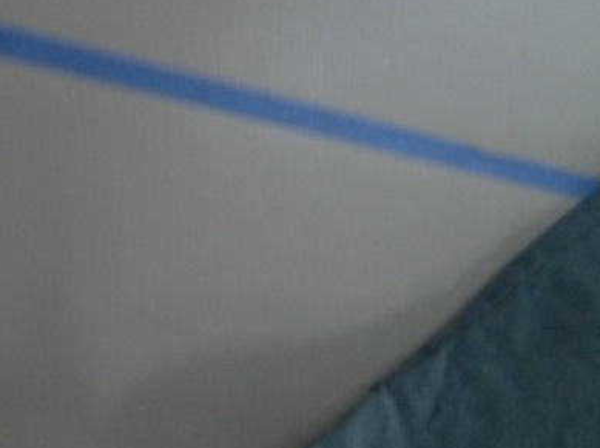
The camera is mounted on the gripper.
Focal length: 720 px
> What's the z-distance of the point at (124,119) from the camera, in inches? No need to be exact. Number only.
8
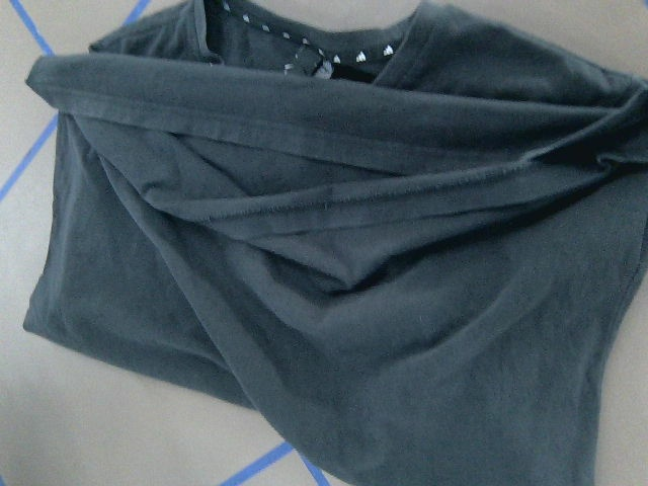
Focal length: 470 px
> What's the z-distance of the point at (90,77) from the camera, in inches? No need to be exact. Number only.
17
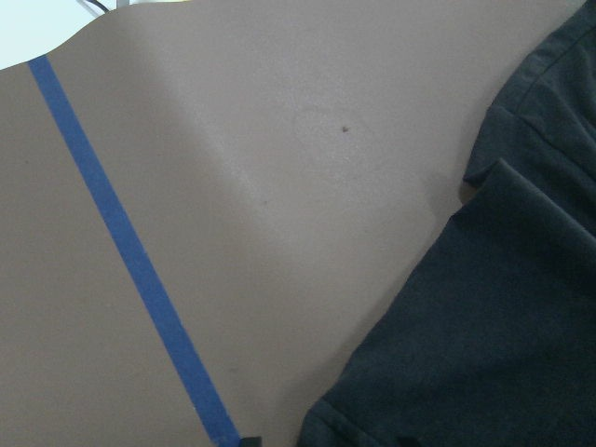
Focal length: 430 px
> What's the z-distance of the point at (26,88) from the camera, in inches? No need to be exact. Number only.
9
